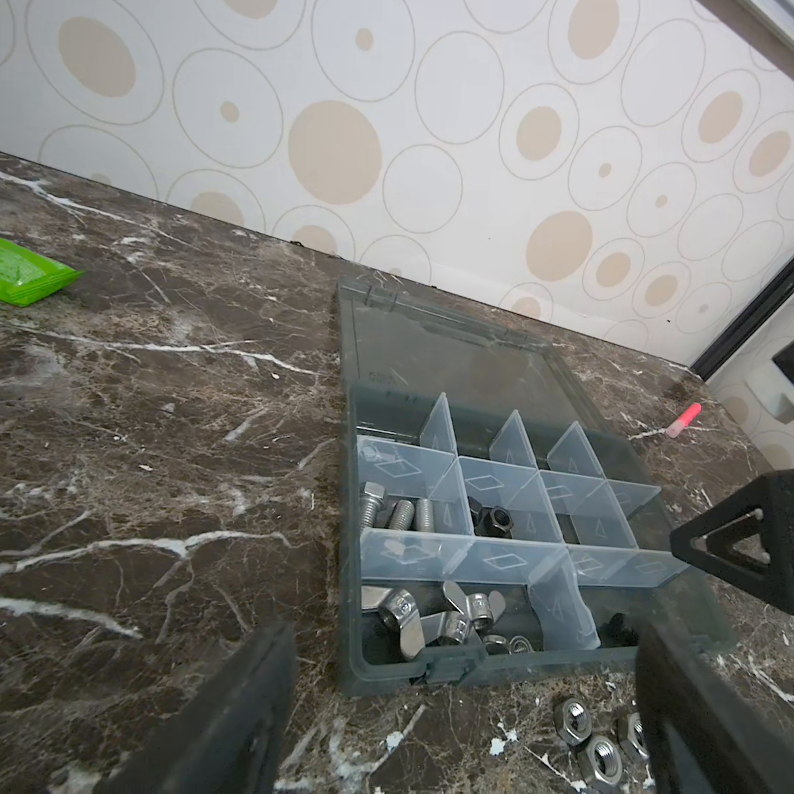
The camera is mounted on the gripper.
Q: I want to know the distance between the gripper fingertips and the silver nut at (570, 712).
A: 25.6 cm in a straight line.
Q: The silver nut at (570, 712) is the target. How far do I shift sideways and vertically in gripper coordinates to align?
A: Move the gripper 7.3 cm to the right and 21.8 cm down.
